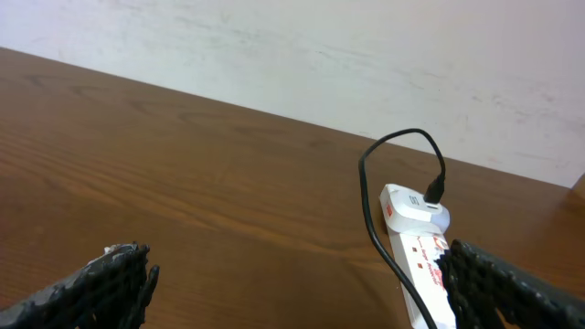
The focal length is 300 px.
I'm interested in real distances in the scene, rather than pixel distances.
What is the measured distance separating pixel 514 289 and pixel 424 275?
249 millimetres

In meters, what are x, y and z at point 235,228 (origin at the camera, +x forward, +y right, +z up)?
(0.322, -0.059, -0.071)

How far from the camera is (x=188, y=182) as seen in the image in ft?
1.219

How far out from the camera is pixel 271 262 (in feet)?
0.964

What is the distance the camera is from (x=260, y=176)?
1.356 ft

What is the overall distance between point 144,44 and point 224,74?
165mm

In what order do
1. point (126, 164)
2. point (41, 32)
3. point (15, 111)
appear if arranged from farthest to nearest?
point (41, 32)
point (15, 111)
point (126, 164)

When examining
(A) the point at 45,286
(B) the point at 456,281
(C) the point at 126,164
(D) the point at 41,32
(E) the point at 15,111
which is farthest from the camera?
(D) the point at 41,32

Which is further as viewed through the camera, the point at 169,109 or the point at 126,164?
the point at 169,109

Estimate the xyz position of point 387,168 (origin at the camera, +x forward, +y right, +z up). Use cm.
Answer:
(50.1, 16.4, -0.9)

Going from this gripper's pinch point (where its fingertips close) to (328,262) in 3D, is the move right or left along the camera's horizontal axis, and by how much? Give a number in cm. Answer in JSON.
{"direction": "right", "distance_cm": 4.0}

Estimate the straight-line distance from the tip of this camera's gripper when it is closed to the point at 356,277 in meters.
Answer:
0.230

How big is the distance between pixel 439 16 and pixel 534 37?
0.547ft

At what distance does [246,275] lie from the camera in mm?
275

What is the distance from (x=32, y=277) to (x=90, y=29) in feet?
1.717

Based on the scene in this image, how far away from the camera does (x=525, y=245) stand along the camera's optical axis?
41.3 centimetres

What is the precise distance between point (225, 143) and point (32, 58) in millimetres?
488

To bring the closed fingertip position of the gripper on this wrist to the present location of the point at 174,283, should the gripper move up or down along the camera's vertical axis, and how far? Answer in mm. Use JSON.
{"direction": "down", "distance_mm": 69}

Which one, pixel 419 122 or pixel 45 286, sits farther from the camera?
pixel 419 122

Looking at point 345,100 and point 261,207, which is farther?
point 345,100

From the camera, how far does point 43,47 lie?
0.599m

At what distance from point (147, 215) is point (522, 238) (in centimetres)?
50.2

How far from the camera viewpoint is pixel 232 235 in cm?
31.3

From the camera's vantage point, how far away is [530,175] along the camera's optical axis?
2.085 ft

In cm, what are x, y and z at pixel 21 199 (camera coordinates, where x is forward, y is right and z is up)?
(29.8, -27.3, -3.7)

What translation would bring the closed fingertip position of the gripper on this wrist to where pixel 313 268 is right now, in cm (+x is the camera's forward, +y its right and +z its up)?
(20.2, 2.4, -7.1)

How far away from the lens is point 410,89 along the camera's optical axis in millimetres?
570
